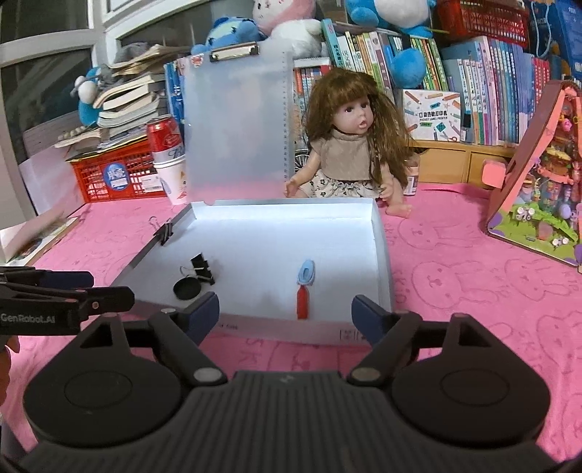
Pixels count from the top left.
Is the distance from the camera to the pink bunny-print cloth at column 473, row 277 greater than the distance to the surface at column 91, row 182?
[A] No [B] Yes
[A] No
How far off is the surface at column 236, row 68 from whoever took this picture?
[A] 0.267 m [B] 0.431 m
[B] 0.431 m
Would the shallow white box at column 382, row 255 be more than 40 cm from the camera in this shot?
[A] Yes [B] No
[B] No
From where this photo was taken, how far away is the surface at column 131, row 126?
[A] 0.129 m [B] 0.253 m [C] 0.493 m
[C] 0.493 m
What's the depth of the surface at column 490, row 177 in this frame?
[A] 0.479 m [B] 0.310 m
[B] 0.310 m
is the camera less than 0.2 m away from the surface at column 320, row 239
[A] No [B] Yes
[A] No
